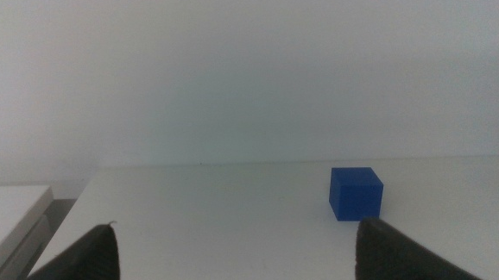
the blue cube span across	6.0 centimetres.
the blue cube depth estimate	46.1 centimetres.
